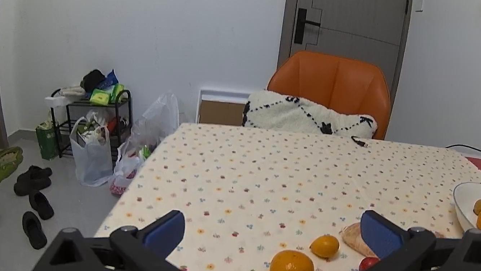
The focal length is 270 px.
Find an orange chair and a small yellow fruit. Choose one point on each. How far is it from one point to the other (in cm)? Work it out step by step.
Orange chair: at (335, 84), depth ≈ 101.0 cm
Small yellow fruit: at (324, 245), depth ≈ 25.3 cm
Gap in the image plane ≈ 39.3 cm
Depth gap = 101.0 - 25.3 = 75.7 cm
Distance = √(gap in the image plane² + depth gap²) = √(39.3² + 75.7²) = 85.3 cm
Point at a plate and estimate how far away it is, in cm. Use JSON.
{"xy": [468, 197], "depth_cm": 35.2}
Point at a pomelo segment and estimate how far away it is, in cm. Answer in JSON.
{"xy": [353, 236], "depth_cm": 27.6}
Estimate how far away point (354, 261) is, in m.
0.26
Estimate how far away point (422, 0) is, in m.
1.39
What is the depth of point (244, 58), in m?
1.64
